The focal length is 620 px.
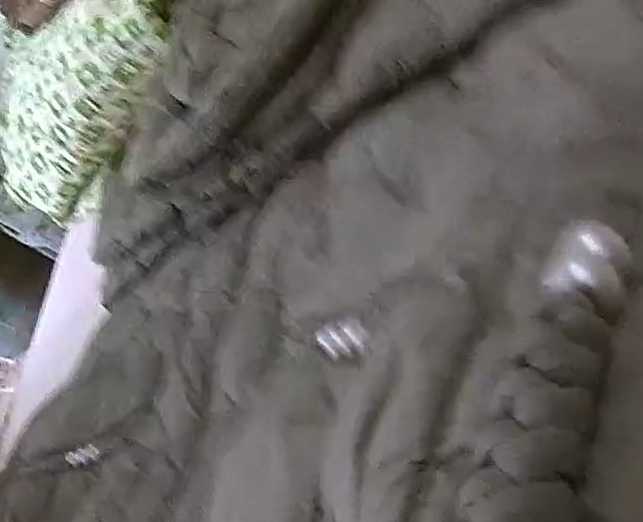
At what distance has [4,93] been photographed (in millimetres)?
1062

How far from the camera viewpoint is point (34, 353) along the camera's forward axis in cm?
94.8

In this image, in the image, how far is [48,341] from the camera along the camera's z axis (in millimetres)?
881

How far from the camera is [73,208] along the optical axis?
1.08 m

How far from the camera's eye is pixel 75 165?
0.98 meters

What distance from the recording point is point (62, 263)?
3.560 feet
